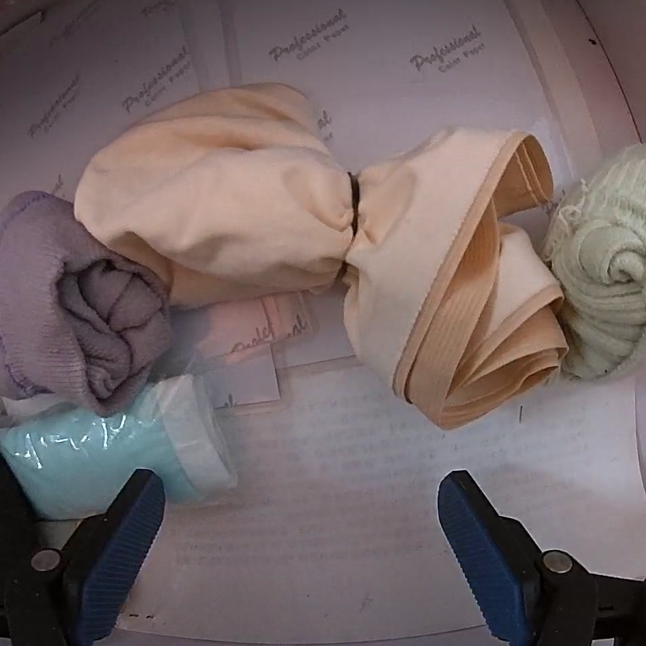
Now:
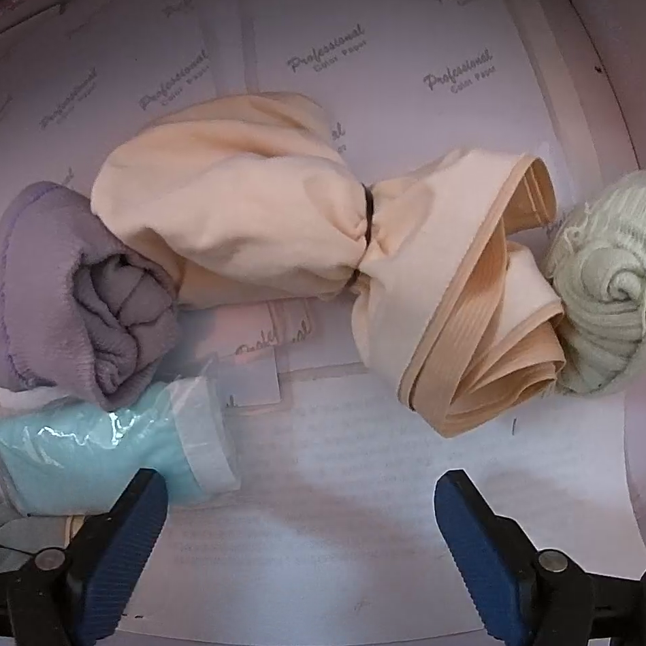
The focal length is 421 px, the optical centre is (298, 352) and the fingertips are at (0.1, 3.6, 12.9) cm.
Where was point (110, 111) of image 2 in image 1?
[95, 115]
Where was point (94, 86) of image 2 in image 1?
[77, 92]
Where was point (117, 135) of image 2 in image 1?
[102, 139]
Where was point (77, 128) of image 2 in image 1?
[64, 134]
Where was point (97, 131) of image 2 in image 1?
[83, 136]
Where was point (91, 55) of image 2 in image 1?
[74, 61]
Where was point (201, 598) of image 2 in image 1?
[207, 597]
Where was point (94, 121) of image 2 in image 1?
[79, 129]
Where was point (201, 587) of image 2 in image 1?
[207, 586]
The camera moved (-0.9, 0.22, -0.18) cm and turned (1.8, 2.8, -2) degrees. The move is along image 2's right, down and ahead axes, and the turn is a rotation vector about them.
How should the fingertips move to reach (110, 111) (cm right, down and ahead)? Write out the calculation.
Same point in image 1: (95, 115)
Lens distortion: too large to triangulate
Depth by eye ≈ 13.5 cm
Right of the camera ≈ -7.5 cm
Down from the camera ≈ -9.6 cm
Offset = (right, down, depth) - fingertips = (-7.5, -9.6, 13.5) - (0.1, 3.6, 12.9) = (-7.6, -13.2, 0.6) cm
Between the fingers? no
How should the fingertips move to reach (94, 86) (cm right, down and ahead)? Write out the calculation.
Same point in image 1: (77, 92)
Lens distortion: too large to triangulate
Depth by eye ≈ 13.6 cm
Right of the camera ≈ -8.6 cm
Down from the camera ≈ -11.2 cm
Offset = (right, down, depth) - fingertips = (-8.6, -11.2, 13.6) - (0.1, 3.6, 12.9) = (-8.7, -14.8, 0.7) cm
Between the fingers? no
